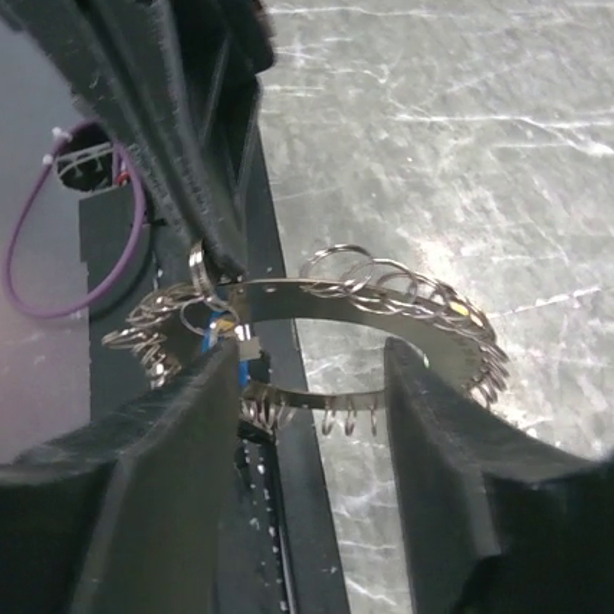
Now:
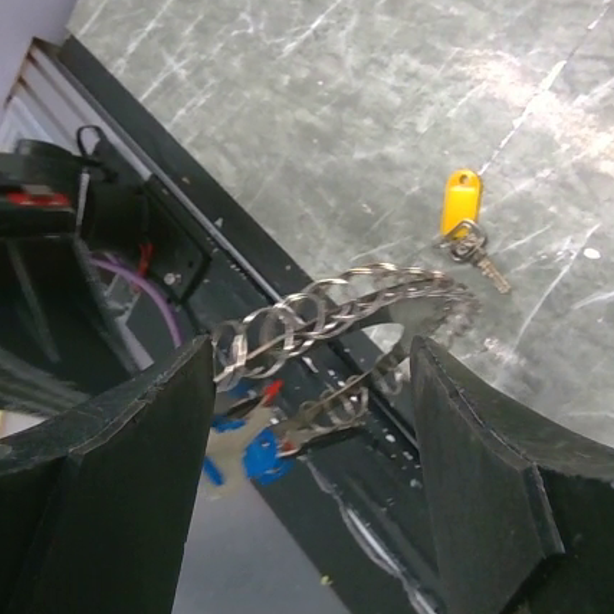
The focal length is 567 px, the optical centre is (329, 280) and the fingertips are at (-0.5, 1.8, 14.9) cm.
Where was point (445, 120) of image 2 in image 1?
[487, 259]
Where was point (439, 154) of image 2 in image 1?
[465, 279]
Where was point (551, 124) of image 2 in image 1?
[563, 322]
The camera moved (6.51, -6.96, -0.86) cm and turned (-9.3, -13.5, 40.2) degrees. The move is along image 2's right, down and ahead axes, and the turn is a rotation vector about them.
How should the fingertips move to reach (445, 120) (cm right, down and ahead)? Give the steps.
Match in image 1: (487, 259)
Lens distortion: small
Corrected for the turn = (487, 259) rotated by (9.3, 13.5, -40.2) degrees = (548, 7)
Parallax in y = 7 - 120 = -113 px
Pixels from centre = 7 - 280 = -273 px
Depth = (focal length × move down - pixels from centre × move ahead) / parallax = (567 × (-6.96) - (-273) × (-0.86)) / (-113) = (-3946.32 - 234.78) / (-113) = -4181.1 / (-113) = 37.0 cm
Right of the camera = (x - centre x) × depth / focal length = (445 - 329) × 37.0 / 567 = 7.6 cm
Down from the camera = (y - centre y) × depth / focal length = (120 - 280) × 37.0 / 567 = -10.4 cm
From the fingertips = (right, down, depth) - fingertips = (7.6, -10.4, 37.0) - (-0.5, 1.8, 14.9) = (8.1, -12.2, 22.1) cm
Is that point where the fingertips would close? no
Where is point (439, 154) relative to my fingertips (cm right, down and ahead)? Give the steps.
Match in image 1: (465, 279)
Lens distortion: small
Corrected for the turn = (465, 279) rotated by (9.3, 13.5, -40.2) degrees = (541, 42)
Parallax in y = 42 - 154 = -112 px
Pixels from centre = 42 - 280 = -238 px
Depth = (focal length × move down - pixels from centre × move ahead) / parallax = (567 × (-6.96) - (-238) × (-0.86)) / (-112) = (-3946.32 - 204.68) / (-112) = -4151 / (-112) = 37.1 cm
Right of the camera = (x - centre x) × depth / focal length = (439 - 329) × 37.1 / 567 = 7.2 cm
Down from the camera = (y - centre y) × depth / focal length = (154 - 280) × 37.1 / 567 = -8.2 cm
From the fingertips = (right, down, depth) - fingertips = (7.2, -8.2, 37.1) - (-0.5, 1.8, 14.9) = (7.7, -10.0, 22.2) cm
Is that point where the fingertips would close? no
